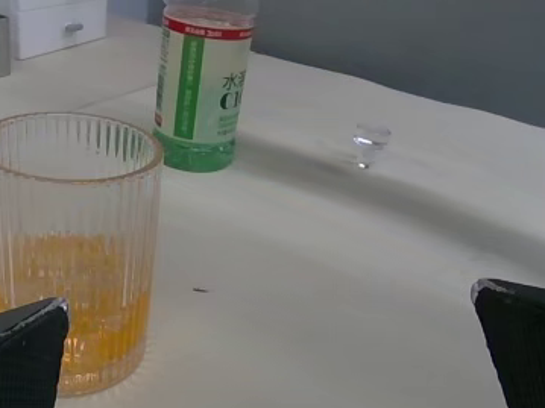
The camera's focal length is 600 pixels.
Prompt: Can you tell how far the surface at <308, 343> is from the camera? Round it. Tell me briefly.
Response: The surface at <308, 343> appears at a camera distance of 11 inches.

Prompt: Along the viewing direction, how far away is the surface at <524, 257>? Round it. Tell me briefly.
Response: Seen from the camera, the surface at <524, 257> lies at a depth of 16 inches.

Prompt: In this picture, how far from the camera is the surface at <223, 322>? Round it. Tell me briefly.
Response: The surface at <223, 322> has a depth from the camera of 11 inches.

